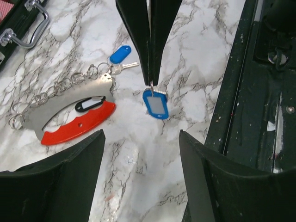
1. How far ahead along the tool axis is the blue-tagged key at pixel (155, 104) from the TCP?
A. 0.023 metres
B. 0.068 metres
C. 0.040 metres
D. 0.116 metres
C. 0.040 metres
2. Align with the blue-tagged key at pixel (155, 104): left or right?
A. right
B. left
A. right
